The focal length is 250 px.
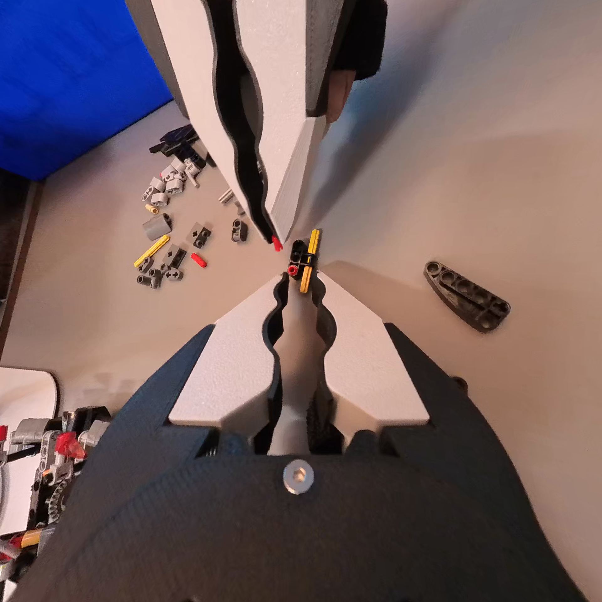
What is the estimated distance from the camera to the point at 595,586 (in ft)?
0.293

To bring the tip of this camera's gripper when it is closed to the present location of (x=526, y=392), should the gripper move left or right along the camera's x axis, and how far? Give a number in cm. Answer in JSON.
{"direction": "right", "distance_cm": 9.5}

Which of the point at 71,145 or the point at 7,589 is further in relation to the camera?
the point at 71,145

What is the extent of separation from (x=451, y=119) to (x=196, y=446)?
19.2 cm

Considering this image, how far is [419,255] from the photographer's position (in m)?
0.134

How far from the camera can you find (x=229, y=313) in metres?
0.100

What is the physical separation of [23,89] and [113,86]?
0.237 feet

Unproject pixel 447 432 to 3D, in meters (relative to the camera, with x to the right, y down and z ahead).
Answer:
(0.035, 0.031, 0.060)

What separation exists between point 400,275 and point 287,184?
0.243ft

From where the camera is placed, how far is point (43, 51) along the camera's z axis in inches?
7.62

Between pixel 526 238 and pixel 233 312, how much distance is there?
0.451ft

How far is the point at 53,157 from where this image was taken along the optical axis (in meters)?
0.290

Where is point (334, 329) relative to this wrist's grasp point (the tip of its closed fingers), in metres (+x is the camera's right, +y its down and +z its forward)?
(0.012, 0.026, -0.059)

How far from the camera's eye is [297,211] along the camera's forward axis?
127 mm

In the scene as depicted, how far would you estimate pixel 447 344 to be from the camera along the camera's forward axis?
12.1 cm

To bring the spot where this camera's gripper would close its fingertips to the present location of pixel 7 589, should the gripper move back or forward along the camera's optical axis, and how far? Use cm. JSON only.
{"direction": "forward", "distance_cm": 4.4}

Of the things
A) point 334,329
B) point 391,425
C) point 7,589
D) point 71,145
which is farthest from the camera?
point 71,145

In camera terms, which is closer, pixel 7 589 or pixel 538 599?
pixel 538 599

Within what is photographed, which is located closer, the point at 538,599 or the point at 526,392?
the point at 538,599

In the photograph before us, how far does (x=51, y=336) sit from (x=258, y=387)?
29.0 cm

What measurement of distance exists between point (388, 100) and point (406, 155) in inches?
1.68

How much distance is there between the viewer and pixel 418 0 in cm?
16.4

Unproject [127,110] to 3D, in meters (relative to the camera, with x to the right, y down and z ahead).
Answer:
(-0.171, -0.188, 0.249)

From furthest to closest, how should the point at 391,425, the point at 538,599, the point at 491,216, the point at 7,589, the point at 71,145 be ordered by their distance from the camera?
the point at 71,145
the point at 7,589
the point at 491,216
the point at 391,425
the point at 538,599

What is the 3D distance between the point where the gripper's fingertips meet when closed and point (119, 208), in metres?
0.213

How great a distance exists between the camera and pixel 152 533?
0.042 meters

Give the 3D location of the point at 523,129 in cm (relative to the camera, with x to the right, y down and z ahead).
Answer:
(11.2, -8.6, 12.7)
